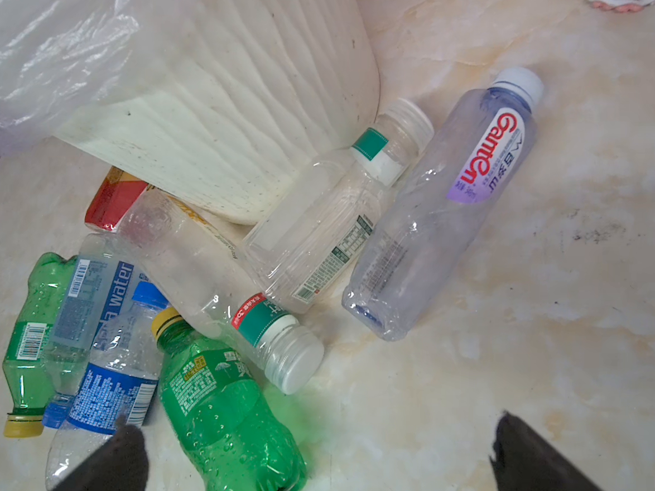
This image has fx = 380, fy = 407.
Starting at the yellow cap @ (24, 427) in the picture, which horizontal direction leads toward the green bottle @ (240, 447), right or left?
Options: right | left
right
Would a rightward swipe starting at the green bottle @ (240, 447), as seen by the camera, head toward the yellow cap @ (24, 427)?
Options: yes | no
no
